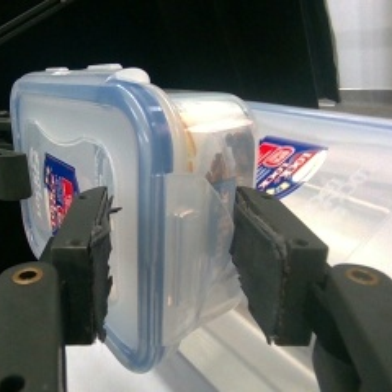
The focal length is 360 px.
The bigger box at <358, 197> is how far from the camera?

Its depth is about 17.3 centimeters.

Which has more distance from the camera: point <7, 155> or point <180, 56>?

Point <180, 56> is more distant.

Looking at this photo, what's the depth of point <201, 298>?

Close to 11.2 centimeters.

